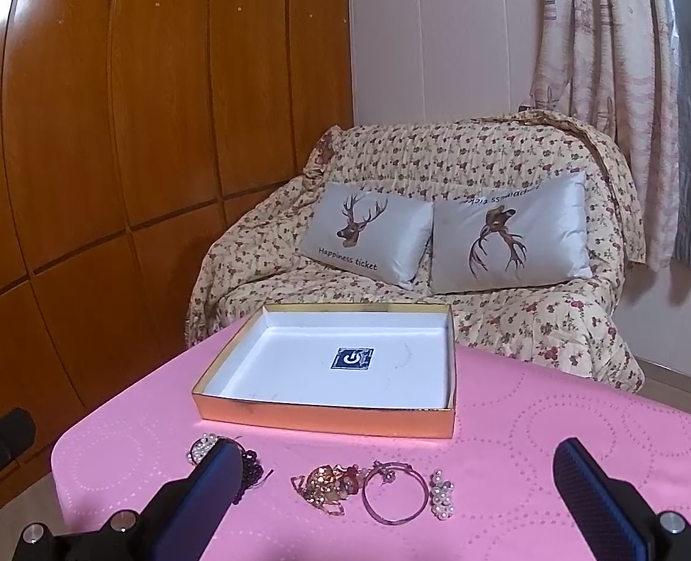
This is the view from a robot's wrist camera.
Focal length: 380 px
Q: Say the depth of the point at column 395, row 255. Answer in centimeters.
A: 122.0 centimeters
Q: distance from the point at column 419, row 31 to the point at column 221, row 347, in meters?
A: 1.523 meters
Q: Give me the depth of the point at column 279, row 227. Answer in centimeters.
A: 147.8 centimeters
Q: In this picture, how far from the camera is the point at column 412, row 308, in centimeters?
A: 53.8 centimeters
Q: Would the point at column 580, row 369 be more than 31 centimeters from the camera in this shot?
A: yes
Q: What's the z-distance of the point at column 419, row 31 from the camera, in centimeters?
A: 135.9 centimeters
